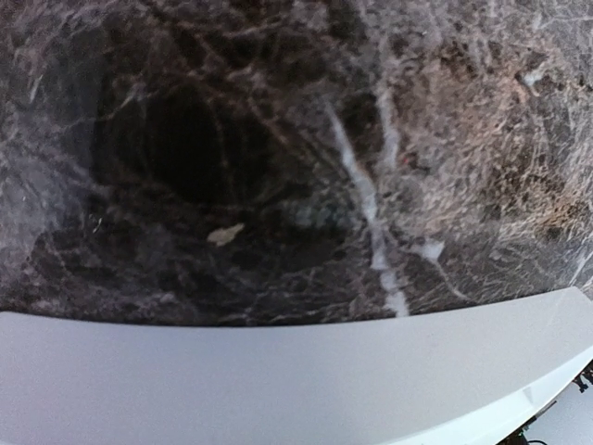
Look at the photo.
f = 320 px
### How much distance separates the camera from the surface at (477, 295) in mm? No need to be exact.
99mm

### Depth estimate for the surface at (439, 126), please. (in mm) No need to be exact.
61mm

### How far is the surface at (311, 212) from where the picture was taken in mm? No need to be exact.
66mm

